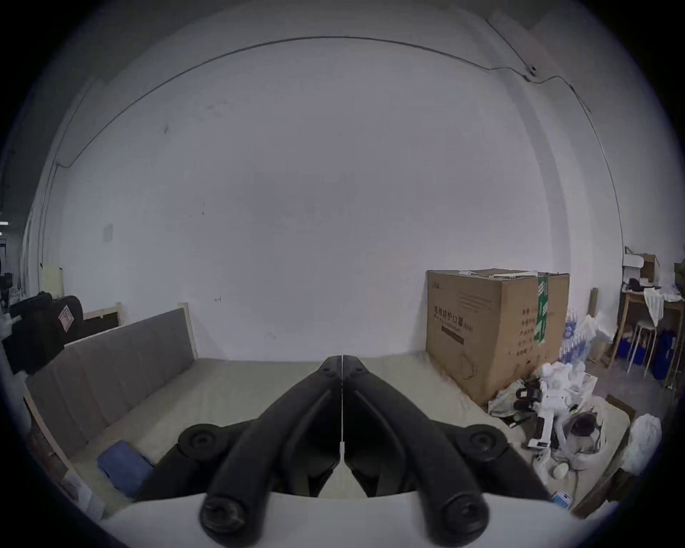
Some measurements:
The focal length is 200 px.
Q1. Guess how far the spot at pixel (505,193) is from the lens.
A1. 42.8 inches

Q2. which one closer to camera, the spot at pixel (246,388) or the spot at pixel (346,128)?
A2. the spot at pixel (246,388)

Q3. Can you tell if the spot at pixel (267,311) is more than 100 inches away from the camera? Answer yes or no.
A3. no

